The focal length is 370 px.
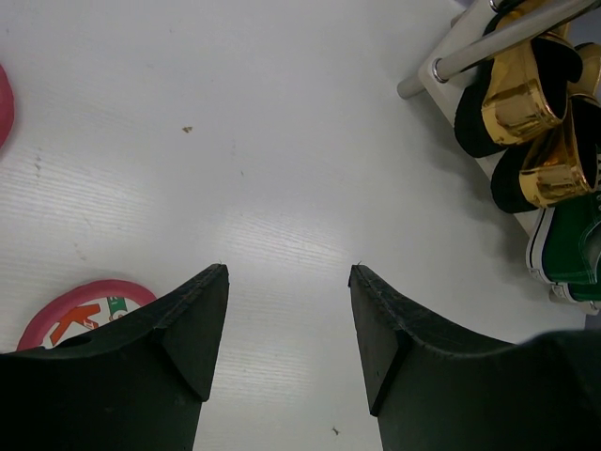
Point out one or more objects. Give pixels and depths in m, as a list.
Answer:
- green sneaker [568,249]: 0.475 m
- gold loafers [526,103]: 0.380 m
- flip-flop [81,305]: 0.298 m

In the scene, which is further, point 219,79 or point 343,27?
point 343,27

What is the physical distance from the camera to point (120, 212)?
34.1cm

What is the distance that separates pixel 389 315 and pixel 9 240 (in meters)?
0.340

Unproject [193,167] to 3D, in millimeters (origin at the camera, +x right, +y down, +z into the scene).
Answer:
(-111, -64, 372)

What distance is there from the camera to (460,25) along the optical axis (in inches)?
18.57

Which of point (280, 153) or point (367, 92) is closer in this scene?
point (280, 153)

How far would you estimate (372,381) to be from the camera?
0.354ft

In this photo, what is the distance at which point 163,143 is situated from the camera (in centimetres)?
35.9

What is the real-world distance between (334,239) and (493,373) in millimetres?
401

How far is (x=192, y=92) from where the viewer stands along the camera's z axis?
37.2 centimetres

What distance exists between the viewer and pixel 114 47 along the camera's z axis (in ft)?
1.116

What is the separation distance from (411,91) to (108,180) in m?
0.382

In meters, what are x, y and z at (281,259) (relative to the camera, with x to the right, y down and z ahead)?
(-0.025, 0.033, 0.413)

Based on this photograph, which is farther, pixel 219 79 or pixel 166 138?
pixel 219 79

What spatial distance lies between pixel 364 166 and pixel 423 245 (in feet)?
0.469

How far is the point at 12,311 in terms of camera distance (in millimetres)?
303

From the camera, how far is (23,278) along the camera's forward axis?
306 mm
